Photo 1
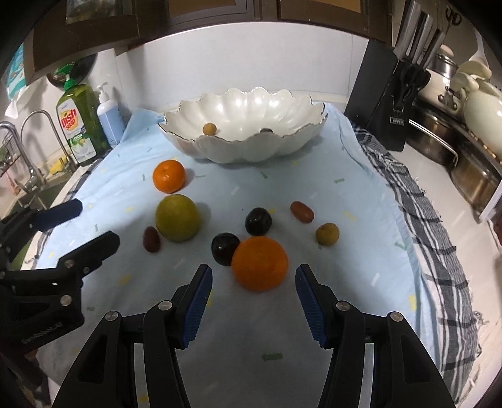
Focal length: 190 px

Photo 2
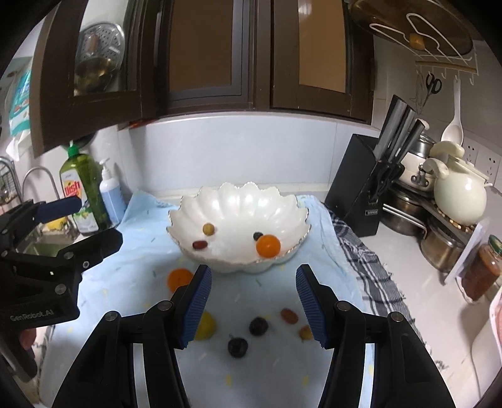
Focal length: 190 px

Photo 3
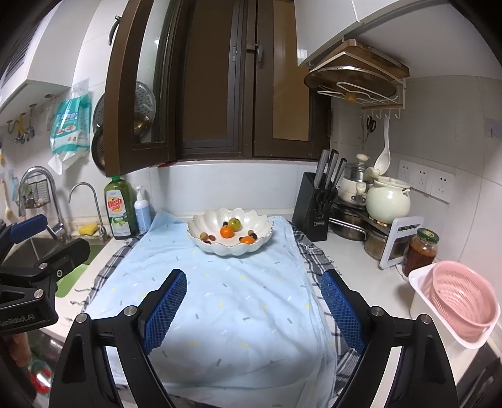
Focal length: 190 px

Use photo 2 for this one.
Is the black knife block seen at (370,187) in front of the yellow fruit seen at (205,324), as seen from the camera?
no

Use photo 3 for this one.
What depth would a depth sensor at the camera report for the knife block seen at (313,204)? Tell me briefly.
Roughly 61.7 cm.

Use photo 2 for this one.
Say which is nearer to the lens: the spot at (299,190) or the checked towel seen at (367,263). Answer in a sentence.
That would be the checked towel seen at (367,263).

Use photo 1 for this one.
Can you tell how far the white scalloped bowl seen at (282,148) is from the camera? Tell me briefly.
Close to 23.3 cm.

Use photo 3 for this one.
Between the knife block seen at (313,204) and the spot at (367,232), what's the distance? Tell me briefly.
Straight line: 21.8 cm.

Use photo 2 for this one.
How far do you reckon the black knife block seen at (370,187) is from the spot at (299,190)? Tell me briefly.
About 21.5 cm apart.

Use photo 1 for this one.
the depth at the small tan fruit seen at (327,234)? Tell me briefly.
Estimated at 17.2 cm.

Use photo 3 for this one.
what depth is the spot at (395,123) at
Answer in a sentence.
It's roughly 49.9 cm from the lens.

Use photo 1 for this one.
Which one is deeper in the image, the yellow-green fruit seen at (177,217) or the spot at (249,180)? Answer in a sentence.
The more distant is the spot at (249,180).

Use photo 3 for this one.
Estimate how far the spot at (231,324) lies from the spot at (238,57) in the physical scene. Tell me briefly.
Roughly 98.2 cm.

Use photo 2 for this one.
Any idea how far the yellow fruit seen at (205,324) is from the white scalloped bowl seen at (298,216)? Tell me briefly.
Close to 28.0 cm.

